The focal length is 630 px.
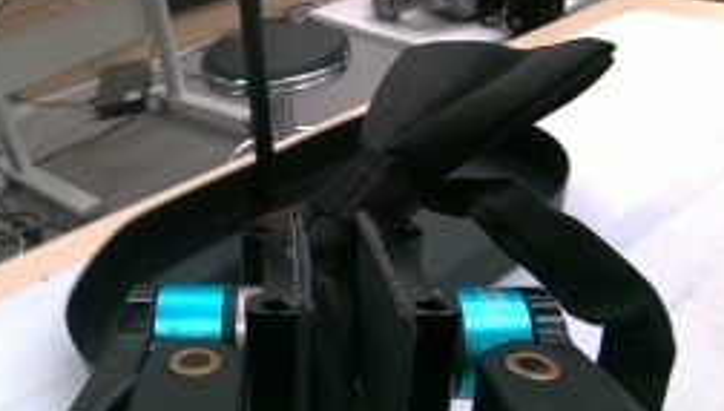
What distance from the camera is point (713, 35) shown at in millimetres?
584

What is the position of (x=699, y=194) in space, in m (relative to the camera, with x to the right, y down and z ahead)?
(0.189, -0.006, 0.386)

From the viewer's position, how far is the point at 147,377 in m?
0.06

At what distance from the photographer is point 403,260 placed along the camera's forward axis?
3.74 inches

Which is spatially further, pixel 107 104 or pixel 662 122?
pixel 107 104

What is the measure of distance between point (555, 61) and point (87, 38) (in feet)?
6.29

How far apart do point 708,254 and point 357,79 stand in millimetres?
1927

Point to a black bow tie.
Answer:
[492,87]

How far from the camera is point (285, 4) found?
9.675ft

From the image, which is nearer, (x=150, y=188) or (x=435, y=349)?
(x=435, y=349)

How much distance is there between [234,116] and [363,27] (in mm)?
859

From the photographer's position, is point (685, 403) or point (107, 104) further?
point (107, 104)

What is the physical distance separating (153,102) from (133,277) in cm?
199.4

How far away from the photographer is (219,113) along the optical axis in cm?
197.5

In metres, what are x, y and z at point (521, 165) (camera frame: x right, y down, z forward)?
(0.097, -0.025, 0.411)

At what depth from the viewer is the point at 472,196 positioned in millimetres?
137

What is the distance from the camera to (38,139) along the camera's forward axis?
2057 mm

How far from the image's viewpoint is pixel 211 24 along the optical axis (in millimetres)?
2763
